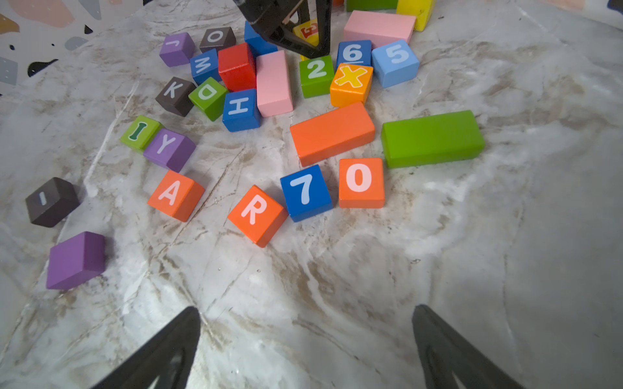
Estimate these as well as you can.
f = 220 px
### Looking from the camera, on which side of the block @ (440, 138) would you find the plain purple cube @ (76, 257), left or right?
Left.

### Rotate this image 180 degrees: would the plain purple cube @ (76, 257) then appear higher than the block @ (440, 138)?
Yes.

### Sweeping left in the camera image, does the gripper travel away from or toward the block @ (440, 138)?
Away from.

